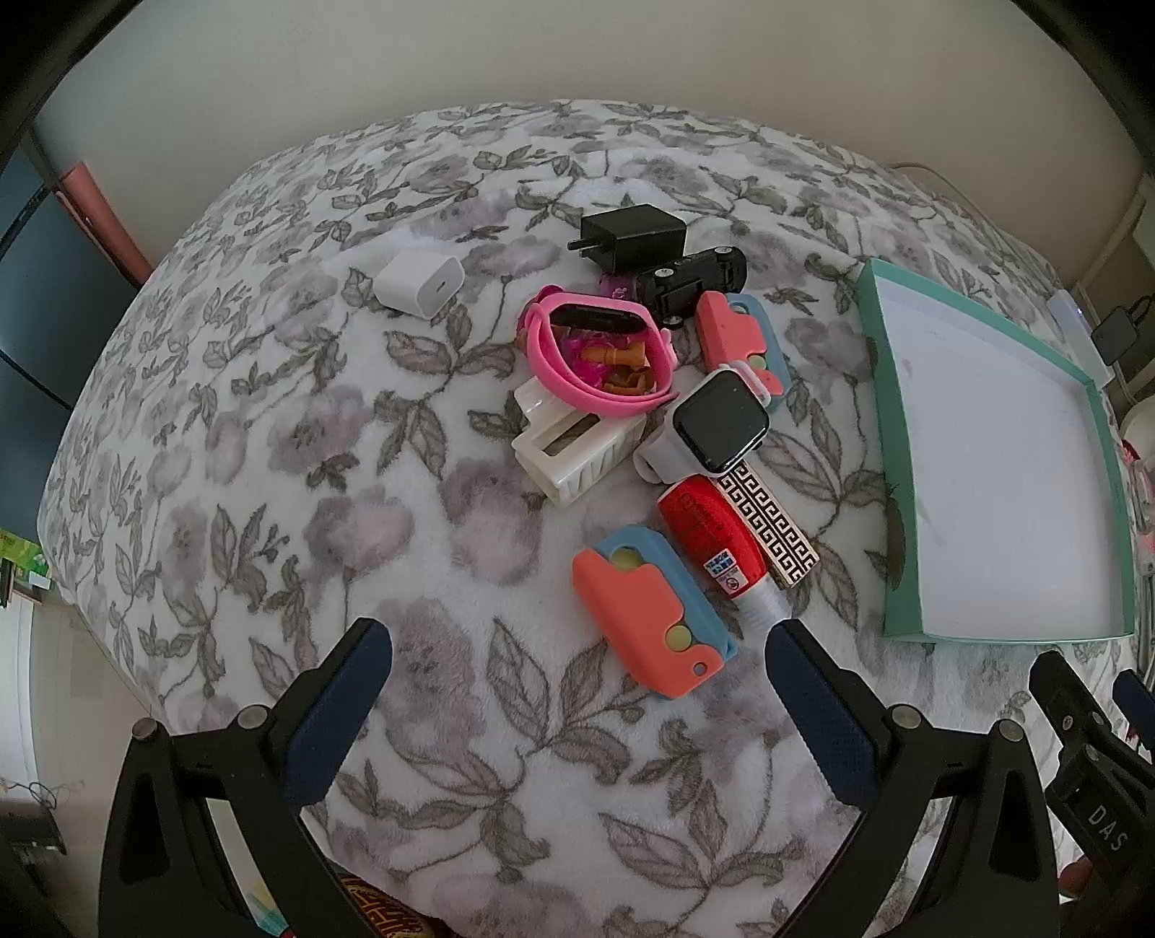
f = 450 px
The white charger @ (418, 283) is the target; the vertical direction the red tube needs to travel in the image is up.
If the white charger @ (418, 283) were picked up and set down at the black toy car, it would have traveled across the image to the right.
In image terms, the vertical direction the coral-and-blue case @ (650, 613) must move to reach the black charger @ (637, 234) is up.
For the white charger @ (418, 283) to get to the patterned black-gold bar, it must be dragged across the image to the right.
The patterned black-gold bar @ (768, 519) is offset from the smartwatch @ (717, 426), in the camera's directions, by 2.7 cm to the right, 3.6 cm down and 1.3 cm forward.
